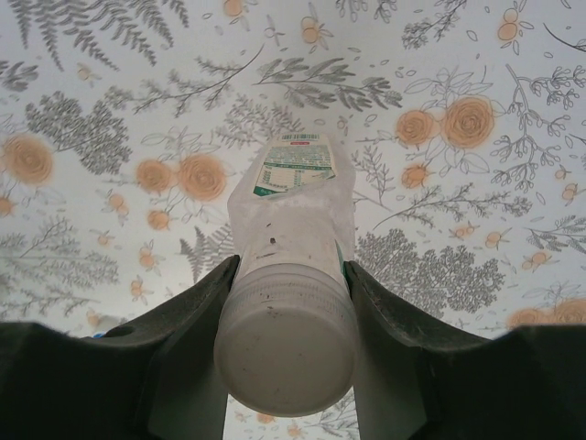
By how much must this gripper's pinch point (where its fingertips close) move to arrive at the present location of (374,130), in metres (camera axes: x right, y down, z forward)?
(0.064, -0.088, 0.132)

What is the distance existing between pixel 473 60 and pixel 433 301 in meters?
0.207

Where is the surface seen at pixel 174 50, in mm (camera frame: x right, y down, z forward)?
(-89, -124, 265)

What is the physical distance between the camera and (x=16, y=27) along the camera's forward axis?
0.262 meters

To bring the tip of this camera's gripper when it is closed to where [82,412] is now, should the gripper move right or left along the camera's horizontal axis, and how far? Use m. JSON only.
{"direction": "left", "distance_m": 0.025}

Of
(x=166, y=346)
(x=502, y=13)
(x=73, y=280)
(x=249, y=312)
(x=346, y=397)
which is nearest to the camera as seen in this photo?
(x=166, y=346)

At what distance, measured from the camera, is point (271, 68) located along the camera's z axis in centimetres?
26.7

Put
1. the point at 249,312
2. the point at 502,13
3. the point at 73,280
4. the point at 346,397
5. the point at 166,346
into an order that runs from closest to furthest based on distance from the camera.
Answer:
the point at 166,346 < the point at 249,312 < the point at 502,13 < the point at 73,280 < the point at 346,397

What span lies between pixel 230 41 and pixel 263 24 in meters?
0.027

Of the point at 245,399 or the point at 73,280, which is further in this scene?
the point at 73,280

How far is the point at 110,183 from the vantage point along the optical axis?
30.5 cm

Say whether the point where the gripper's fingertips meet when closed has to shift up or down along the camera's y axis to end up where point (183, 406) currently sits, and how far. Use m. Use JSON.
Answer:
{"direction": "down", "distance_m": 0.020}

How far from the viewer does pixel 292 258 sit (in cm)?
11.4

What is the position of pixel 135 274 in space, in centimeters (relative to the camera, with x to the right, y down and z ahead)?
(-14.9, 5.2, 33.7)

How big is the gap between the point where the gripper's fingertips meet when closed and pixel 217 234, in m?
0.182

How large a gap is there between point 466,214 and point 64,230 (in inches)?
13.95

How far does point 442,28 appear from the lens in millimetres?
253

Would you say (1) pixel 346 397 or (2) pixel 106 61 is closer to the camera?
(2) pixel 106 61

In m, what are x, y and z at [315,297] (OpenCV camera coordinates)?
(0.006, 0.021, 0.098)

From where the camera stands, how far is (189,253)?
32.7 centimetres

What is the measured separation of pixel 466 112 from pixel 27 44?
33.4 cm

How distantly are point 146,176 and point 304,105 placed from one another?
14.3cm

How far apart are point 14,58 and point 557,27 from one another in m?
0.397

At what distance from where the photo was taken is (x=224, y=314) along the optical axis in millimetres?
102

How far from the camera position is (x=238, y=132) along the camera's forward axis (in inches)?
11.23

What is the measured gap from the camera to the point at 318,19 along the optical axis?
25.4cm
